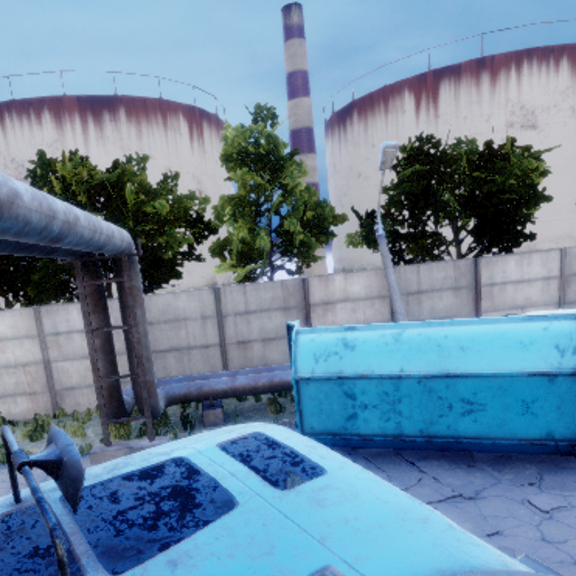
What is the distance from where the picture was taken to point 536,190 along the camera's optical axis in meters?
21.4

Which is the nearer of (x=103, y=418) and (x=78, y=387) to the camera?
(x=103, y=418)

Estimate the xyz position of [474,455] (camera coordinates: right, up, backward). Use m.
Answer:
(3.80, -3.50, -10.20)

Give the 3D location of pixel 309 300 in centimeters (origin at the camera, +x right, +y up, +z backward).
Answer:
(65, -53, -1672)

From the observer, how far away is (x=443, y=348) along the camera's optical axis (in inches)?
378

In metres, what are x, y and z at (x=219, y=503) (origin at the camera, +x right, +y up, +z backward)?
(-0.49, -1.54, -3.30)

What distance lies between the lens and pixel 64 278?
18359 millimetres

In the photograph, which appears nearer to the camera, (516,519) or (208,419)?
(516,519)

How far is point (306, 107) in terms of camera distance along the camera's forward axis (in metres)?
76.6

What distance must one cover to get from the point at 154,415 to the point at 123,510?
30.1 feet

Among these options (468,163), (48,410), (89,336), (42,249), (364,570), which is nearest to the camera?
(364,570)

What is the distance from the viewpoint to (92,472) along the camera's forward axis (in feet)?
8.18

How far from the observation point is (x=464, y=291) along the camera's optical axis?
17557 mm

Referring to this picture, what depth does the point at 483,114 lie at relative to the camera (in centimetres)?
8452

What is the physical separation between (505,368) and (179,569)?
8.43 m

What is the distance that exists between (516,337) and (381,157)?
853cm

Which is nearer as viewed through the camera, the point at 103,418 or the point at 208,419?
the point at 103,418

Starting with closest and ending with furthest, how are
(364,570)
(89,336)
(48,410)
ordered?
(364,570)
(89,336)
(48,410)

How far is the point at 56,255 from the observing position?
8.51 metres

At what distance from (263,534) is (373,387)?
796 centimetres

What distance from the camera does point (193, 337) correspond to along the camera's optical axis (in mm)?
16059

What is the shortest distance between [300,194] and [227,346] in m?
9.87

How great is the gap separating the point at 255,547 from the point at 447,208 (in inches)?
901
